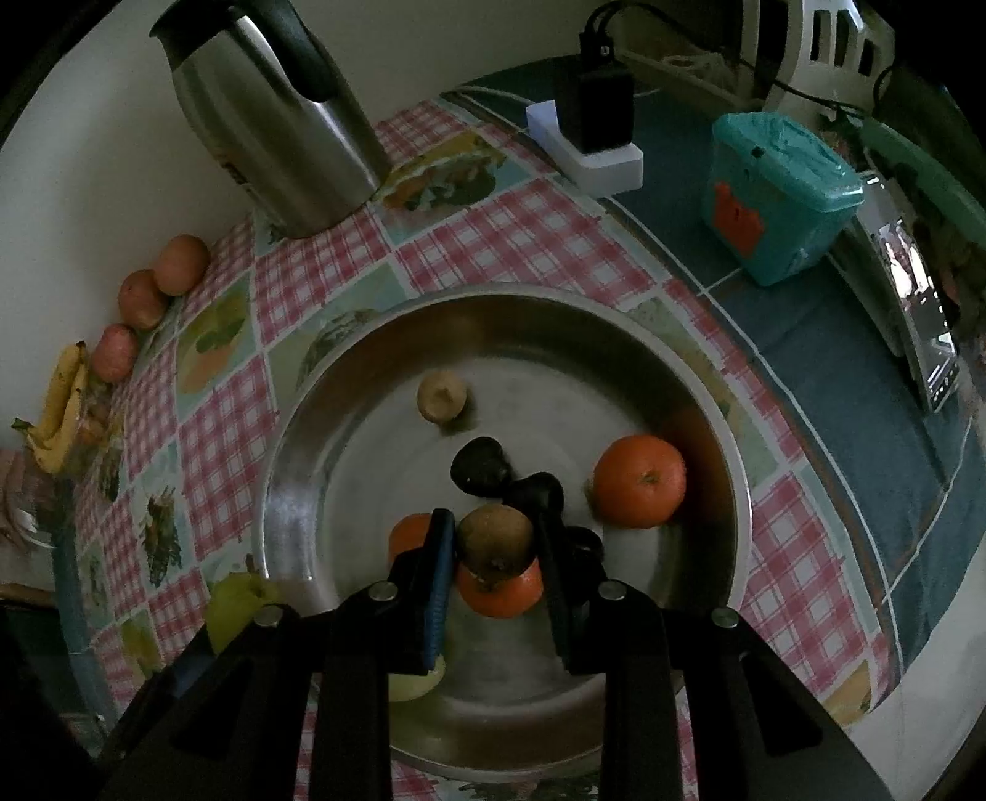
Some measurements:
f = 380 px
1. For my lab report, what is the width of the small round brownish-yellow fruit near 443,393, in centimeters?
approx. 2.5 cm
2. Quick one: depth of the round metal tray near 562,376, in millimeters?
approx. 182 mm
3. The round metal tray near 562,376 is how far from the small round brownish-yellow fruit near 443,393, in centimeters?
approx. 5.9 cm
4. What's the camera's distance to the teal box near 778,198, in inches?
approx. 4.7 in
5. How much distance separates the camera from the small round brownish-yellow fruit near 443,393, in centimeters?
approx. 17.7 cm
